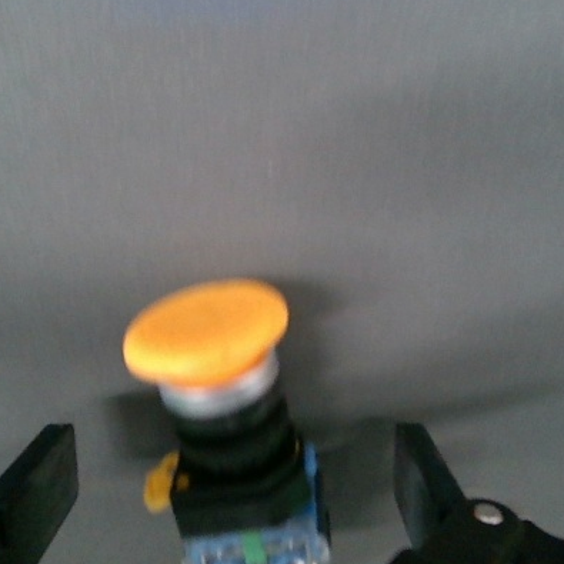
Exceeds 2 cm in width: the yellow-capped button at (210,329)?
Yes.
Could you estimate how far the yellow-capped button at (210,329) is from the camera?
About 13.2 cm.
